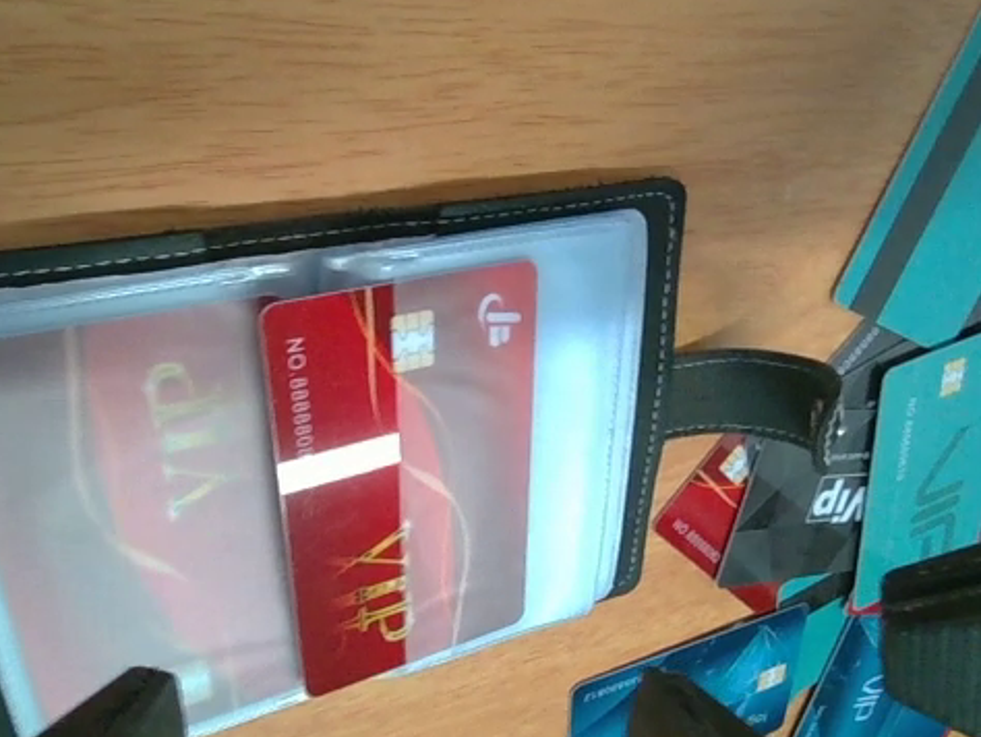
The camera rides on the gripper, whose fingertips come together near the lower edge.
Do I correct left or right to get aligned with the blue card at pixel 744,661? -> Right, that's it.
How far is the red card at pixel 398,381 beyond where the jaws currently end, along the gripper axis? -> 0.066 meters more.
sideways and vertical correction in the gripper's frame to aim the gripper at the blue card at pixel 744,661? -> It's 0.103 meters right and 0.100 meters down in the gripper's frame.
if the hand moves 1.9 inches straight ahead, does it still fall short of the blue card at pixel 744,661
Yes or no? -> Yes.
